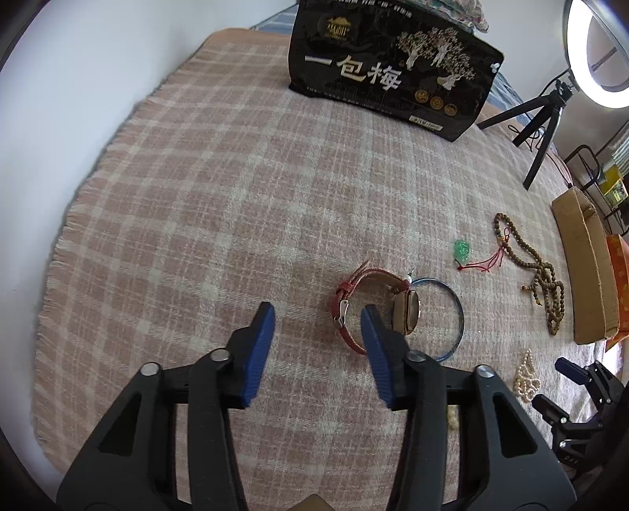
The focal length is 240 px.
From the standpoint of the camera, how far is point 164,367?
0.129m

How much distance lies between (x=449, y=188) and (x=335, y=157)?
127 mm

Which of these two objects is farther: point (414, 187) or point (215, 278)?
point (414, 187)

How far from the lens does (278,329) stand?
15.3 cm

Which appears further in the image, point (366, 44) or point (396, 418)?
point (366, 44)

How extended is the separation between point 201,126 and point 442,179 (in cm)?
26.1

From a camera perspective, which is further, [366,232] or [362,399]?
[366,232]

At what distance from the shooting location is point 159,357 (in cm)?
13.1

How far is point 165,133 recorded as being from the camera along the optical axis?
0.653 feet

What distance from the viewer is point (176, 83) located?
236mm

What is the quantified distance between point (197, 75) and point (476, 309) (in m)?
0.437

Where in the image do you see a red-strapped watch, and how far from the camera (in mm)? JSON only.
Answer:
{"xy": [406, 315], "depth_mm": 151}

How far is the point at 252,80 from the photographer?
25.2 centimetres

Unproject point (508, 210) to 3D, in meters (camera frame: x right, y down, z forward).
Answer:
(0.247, -0.047, 0.235)

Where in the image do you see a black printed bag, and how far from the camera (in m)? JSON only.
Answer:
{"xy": [392, 66], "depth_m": 0.204}

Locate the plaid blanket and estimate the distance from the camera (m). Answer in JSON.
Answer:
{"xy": [236, 196], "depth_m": 0.183}

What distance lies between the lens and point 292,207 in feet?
0.614

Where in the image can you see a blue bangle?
(452, 315)

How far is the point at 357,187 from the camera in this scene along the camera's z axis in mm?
205

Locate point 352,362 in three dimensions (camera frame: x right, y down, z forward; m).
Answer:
(0.026, 0.078, 0.151)

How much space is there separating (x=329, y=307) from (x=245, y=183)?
119 mm
